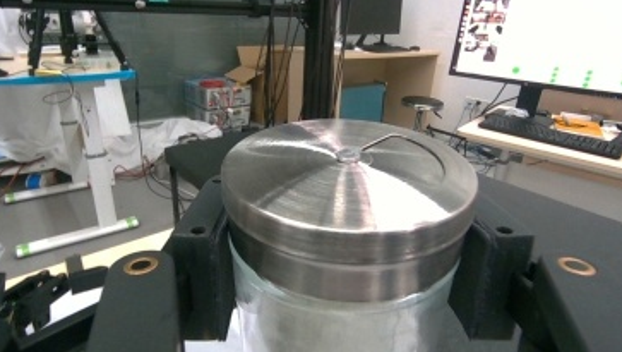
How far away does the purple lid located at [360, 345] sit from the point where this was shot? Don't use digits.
not in the image
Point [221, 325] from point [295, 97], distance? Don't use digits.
three hundred twenty-four centimetres
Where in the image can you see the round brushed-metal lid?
[348, 196]
